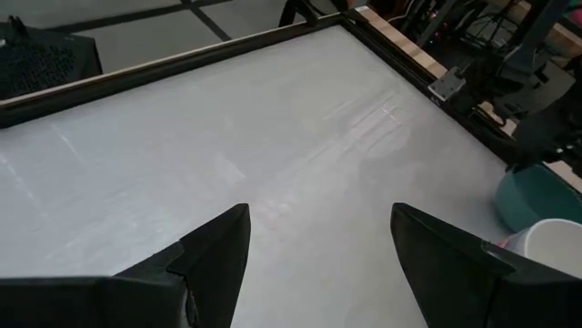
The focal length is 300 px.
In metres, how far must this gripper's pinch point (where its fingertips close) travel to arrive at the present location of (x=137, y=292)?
0.074

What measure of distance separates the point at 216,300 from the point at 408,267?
5.9 centimetres

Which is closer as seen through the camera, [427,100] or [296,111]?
[296,111]

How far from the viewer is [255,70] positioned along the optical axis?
572mm

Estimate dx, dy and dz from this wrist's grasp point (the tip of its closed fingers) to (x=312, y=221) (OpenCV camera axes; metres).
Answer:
(0.017, 0.061, 0.314)

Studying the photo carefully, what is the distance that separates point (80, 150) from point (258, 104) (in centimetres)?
27.4

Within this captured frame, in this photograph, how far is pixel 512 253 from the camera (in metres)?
0.067

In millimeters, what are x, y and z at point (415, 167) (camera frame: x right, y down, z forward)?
(233, 2, 564)

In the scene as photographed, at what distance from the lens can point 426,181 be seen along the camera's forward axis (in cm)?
55.1

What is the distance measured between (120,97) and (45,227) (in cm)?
20.7

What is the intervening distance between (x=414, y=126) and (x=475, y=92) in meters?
0.160

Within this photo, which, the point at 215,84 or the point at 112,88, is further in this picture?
the point at 215,84

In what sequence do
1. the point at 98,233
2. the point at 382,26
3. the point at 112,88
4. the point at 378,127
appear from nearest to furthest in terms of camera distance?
1. the point at 98,233
2. the point at 112,88
3. the point at 378,127
4. the point at 382,26

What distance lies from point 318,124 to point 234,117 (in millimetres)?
155

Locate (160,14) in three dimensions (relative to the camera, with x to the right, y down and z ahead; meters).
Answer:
(-0.888, -1.013, 1.947)

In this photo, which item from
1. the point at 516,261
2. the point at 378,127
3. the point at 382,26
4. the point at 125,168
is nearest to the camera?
the point at 516,261

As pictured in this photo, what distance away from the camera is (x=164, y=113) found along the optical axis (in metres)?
0.447

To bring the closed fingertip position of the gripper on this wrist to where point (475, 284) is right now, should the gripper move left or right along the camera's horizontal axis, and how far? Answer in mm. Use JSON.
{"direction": "right", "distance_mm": 30}

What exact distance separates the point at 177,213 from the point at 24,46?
0.816 meters

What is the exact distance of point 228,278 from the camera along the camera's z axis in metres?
0.082

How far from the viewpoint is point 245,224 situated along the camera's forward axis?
0.097 meters

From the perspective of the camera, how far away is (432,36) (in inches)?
91.58

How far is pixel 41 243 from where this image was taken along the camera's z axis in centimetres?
30.5

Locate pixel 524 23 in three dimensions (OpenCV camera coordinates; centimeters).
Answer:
(44.0, -27.3, 55.7)

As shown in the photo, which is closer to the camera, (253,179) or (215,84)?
(253,179)

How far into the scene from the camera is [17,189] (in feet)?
1.070

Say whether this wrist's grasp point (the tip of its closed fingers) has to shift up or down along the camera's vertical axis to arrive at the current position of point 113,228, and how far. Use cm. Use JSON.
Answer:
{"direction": "down", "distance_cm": 5.2}
